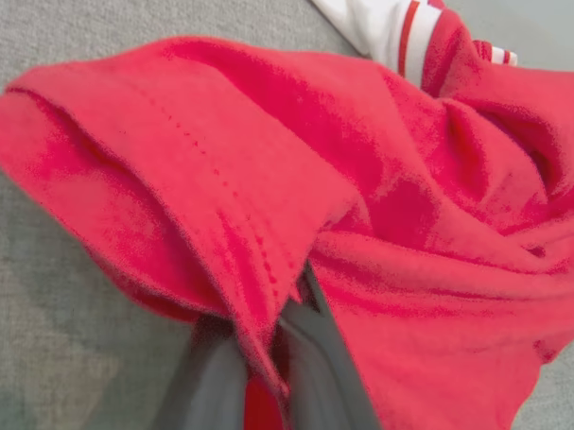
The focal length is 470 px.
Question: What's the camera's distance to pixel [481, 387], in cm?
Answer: 17.2 centimeters.

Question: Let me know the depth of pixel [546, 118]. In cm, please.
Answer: 18.7 centimeters.

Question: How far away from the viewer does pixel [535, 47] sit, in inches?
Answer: 17.2 inches.

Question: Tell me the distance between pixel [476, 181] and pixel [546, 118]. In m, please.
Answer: 0.045 meters.

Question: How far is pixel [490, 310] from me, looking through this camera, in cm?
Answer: 17.3 centimeters.

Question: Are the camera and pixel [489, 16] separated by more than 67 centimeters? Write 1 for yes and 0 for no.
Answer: 0

